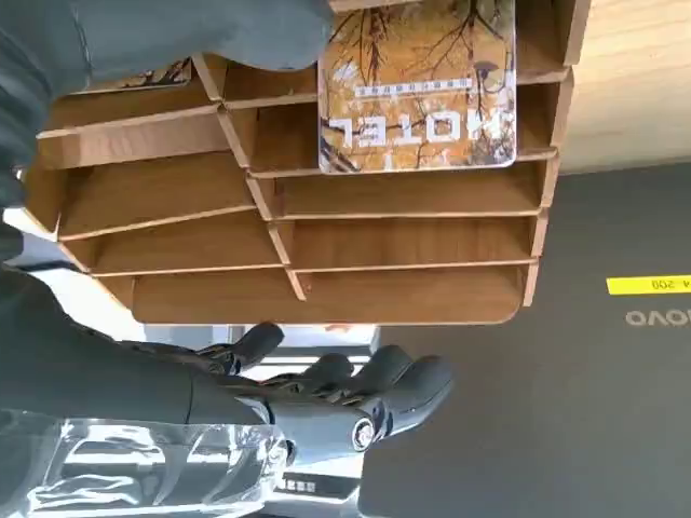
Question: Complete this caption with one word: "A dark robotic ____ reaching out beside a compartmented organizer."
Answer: Hand

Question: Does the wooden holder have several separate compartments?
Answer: Yes, it is divided into several compartments.

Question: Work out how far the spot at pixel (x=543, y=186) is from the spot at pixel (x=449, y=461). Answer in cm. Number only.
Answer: 16.4

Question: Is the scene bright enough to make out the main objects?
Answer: Yes, the scene is well lit and the main objects are easy to make out.

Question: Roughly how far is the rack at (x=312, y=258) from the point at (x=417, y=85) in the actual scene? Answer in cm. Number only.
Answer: 8.9

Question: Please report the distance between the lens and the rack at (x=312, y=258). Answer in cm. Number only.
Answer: 19.6

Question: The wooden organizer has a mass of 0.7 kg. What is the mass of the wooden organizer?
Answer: 0.7 kg

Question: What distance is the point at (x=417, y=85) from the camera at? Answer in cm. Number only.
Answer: 12.9

